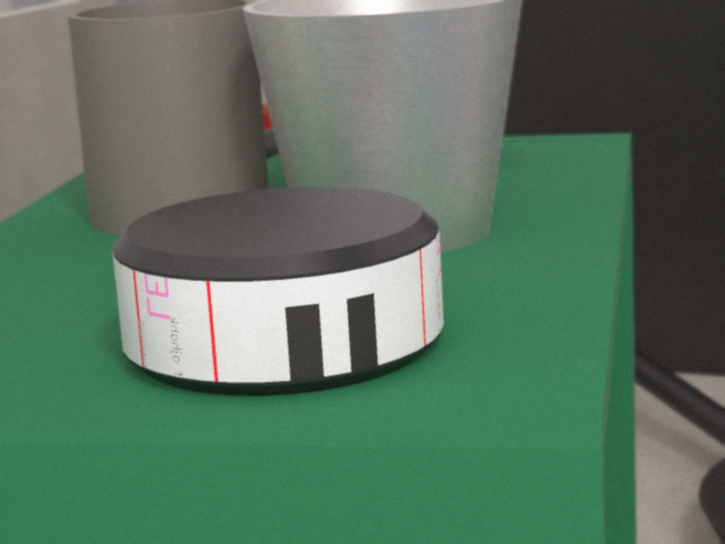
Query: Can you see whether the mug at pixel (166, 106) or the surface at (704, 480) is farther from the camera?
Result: The surface at (704, 480)
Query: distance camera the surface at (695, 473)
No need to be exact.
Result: Approximately 110 centimetres
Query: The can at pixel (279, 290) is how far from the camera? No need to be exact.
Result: Approximately 38 centimetres
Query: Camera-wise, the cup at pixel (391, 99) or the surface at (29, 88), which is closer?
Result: The cup at pixel (391, 99)
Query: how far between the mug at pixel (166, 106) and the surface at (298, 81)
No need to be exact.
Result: Approximately 7 centimetres
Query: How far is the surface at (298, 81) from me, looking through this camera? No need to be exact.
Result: Approximately 49 centimetres
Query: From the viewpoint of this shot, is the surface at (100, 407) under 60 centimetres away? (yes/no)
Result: Yes
